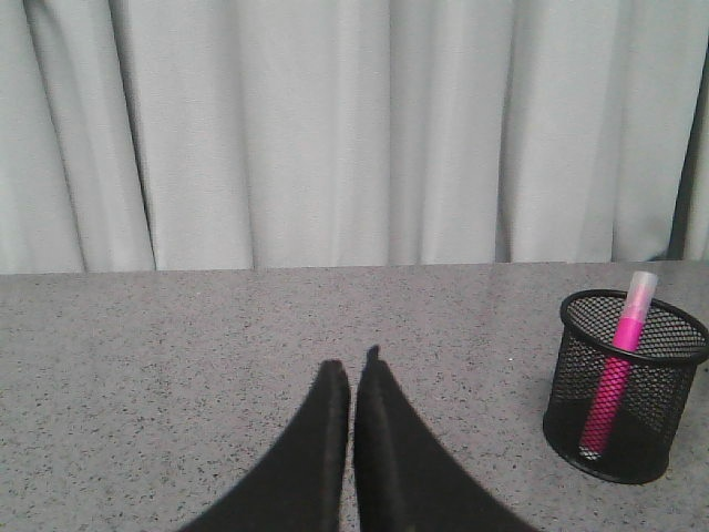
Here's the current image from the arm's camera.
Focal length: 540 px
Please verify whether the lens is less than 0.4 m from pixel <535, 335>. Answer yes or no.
no

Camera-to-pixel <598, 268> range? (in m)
0.67

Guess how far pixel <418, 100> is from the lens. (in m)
0.60

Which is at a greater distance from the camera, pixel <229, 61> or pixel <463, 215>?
pixel <463, 215>

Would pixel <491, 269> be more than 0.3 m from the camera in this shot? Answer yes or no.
yes

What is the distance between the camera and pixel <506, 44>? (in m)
0.58

